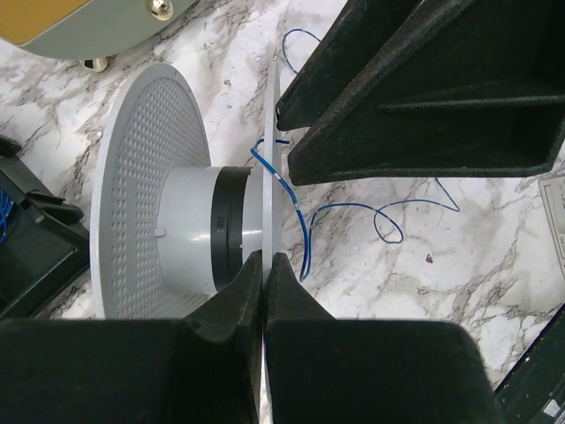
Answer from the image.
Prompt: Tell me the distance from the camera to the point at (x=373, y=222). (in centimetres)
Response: 35.7

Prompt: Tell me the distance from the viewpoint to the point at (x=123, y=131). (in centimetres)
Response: 14.3

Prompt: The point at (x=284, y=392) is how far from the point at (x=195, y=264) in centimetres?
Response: 16.4

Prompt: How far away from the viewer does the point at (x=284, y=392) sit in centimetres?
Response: 2.9

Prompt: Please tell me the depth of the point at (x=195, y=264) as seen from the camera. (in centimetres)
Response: 18.6

